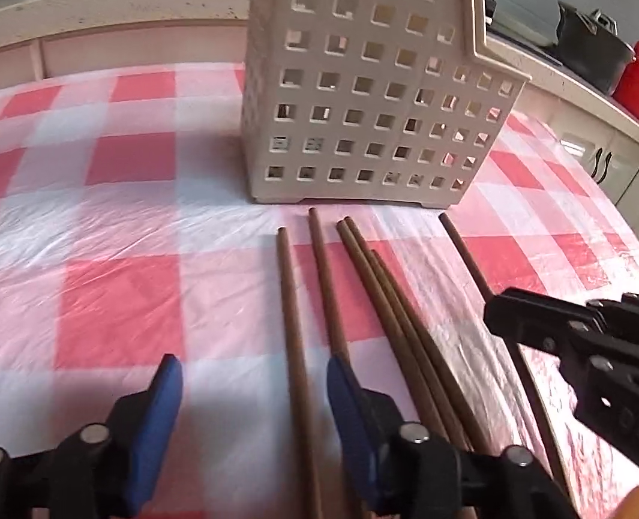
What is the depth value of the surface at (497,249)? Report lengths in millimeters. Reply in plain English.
Along the camera's viewing axis, the surface at (497,249) is 231 millimeters out.

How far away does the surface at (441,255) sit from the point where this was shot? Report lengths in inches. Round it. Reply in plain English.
The estimated depth of the surface at (441,255) from the camera is 8 inches.

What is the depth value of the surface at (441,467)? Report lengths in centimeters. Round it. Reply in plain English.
The surface at (441,467) appears at a camera distance of 7 centimeters.

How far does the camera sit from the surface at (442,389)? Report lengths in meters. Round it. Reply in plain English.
Relative to the camera, the surface at (442,389) sits at a depth of 0.15 meters.

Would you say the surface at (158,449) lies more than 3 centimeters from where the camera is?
yes

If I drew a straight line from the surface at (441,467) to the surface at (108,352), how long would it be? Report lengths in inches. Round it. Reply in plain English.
The distance from the surface at (441,467) to the surface at (108,352) is 5 inches.

